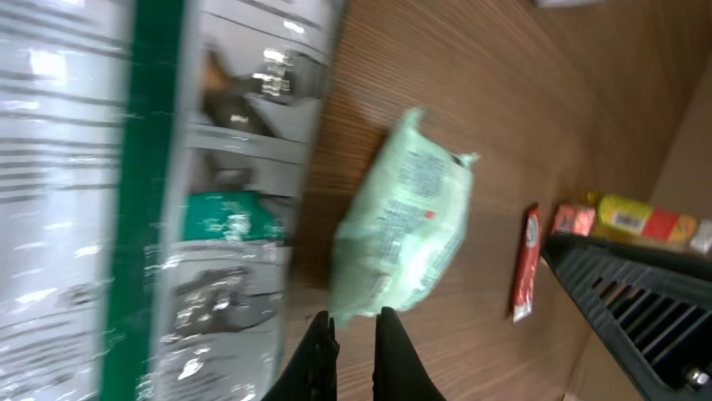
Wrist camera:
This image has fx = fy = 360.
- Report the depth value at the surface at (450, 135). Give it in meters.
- About 0.248 meters.
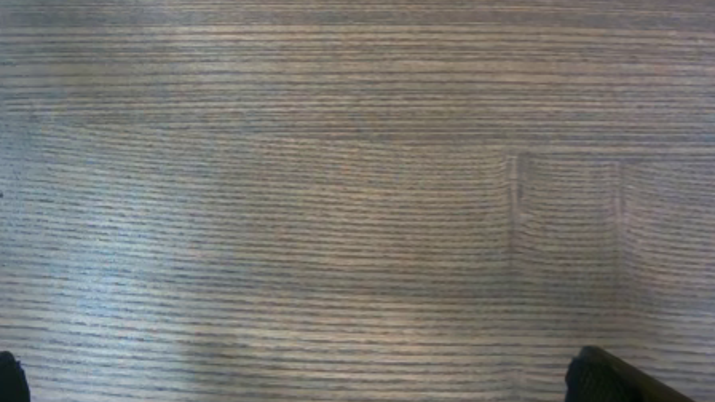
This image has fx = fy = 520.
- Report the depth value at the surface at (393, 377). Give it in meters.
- About 0.168 meters.
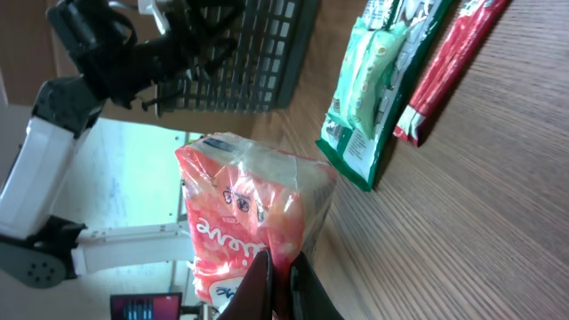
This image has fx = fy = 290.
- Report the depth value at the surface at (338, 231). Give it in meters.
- About 0.399 meters.
